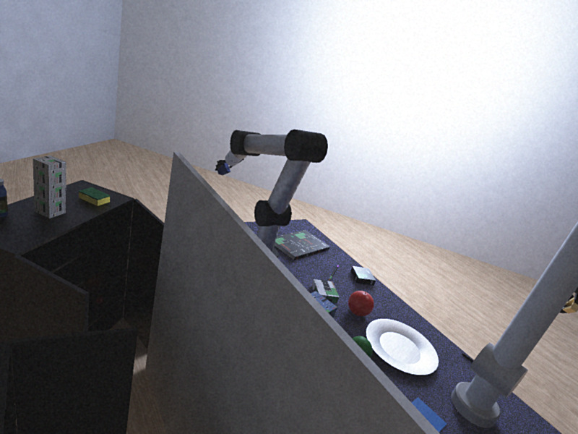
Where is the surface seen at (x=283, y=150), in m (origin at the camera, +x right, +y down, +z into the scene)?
(-0.017, -0.209, 1.134)

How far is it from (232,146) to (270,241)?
0.407 m

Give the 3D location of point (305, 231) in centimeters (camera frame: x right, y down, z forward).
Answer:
(7.1, 6.5, 158.9)

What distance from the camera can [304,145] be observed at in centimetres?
103.4

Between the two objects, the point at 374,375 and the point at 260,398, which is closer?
the point at 374,375

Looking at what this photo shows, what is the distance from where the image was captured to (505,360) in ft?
2.756

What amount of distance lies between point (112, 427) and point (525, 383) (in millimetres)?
2348

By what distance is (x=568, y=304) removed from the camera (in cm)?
97.1

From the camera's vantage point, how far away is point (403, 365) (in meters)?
0.997

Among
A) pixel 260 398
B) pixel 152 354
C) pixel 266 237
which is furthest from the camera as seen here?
pixel 152 354

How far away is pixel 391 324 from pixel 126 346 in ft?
2.678

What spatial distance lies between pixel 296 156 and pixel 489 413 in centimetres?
82.0

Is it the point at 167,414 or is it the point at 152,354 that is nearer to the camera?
the point at 167,414

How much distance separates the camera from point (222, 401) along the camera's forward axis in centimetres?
99.8

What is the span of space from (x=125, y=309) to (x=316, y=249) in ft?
3.599

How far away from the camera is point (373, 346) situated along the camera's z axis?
1031mm

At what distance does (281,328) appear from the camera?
0.752 metres

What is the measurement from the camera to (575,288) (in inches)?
30.16

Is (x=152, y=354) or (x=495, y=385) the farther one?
(x=152, y=354)

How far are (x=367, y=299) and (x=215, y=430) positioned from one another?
0.588 metres

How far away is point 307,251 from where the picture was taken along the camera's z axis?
4.700 ft

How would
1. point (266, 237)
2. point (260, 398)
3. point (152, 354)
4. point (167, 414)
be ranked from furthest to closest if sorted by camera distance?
point (152, 354) > point (167, 414) > point (266, 237) > point (260, 398)

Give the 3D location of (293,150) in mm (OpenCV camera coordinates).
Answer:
(14, -193, 1058)
